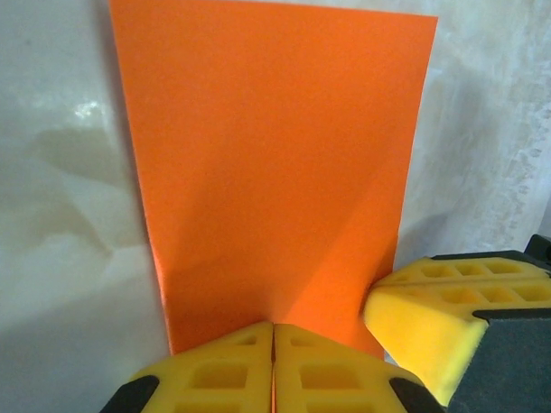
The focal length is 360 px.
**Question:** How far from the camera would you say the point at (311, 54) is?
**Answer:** 7.8 cm.

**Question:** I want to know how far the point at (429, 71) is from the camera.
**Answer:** 12.3 cm.

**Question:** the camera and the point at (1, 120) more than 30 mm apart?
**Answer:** Yes.

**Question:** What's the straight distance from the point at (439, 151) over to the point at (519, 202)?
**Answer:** 23.9 cm.

